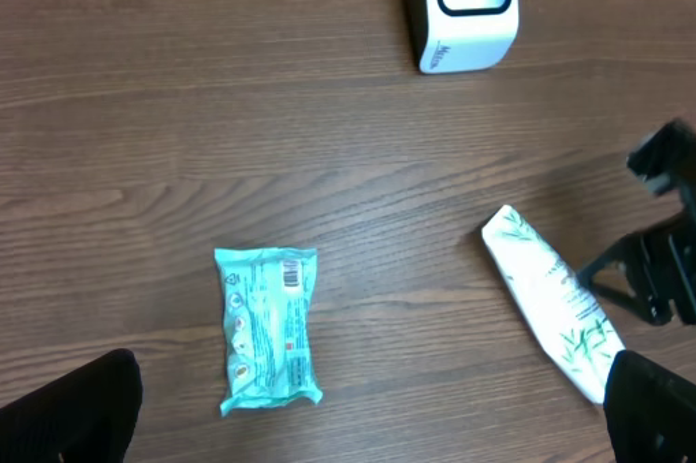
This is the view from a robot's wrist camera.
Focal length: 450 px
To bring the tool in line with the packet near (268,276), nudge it left.
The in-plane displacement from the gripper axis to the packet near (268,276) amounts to 81mm to the left and 132mm down.
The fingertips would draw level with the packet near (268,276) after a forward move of 237mm.
